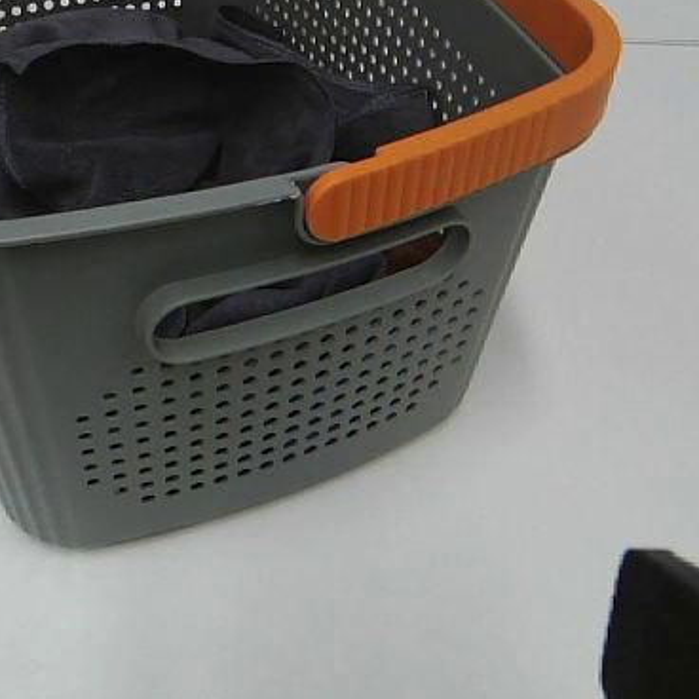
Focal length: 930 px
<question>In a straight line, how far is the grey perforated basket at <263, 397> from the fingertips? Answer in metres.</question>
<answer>0.232 metres</answer>
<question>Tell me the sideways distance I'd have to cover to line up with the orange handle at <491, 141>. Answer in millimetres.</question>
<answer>80 millimetres right</answer>
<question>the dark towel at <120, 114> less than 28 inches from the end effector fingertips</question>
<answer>yes</answer>
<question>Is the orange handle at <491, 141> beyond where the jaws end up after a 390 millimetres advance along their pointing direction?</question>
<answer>no</answer>
